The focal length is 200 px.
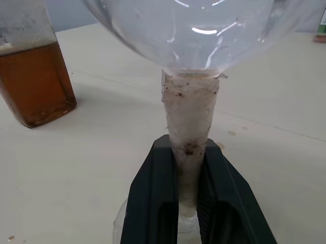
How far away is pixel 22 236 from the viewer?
4.05 inches

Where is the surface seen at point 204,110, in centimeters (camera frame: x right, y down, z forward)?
(1.3, -0.4, 5.8)

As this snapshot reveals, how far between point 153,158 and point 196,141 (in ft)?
0.060

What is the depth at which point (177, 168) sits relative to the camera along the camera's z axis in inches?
2.77

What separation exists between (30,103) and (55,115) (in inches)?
1.01

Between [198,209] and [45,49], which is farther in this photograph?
[45,49]

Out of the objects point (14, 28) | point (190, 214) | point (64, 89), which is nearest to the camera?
point (190, 214)

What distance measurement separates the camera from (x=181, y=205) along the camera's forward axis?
78mm

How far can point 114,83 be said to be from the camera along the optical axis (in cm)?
25.6

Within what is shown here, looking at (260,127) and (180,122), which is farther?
(260,127)

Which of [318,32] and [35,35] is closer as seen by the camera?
[35,35]

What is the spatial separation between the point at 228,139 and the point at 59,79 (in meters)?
0.160

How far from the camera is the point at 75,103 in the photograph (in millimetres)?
208

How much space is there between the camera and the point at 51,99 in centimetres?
18.5

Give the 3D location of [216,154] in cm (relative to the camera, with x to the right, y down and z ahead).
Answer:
(2.1, 1.2, 7.4)

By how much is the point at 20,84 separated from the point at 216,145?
16.4 cm

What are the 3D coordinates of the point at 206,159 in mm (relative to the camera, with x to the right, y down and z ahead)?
(16, 14, 72)

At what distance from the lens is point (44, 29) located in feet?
0.521

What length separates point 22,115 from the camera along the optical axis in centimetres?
17.4

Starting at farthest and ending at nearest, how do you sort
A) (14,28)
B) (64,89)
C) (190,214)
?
1. (64,89)
2. (14,28)
3. (190,214)

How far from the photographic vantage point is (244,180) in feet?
0.214
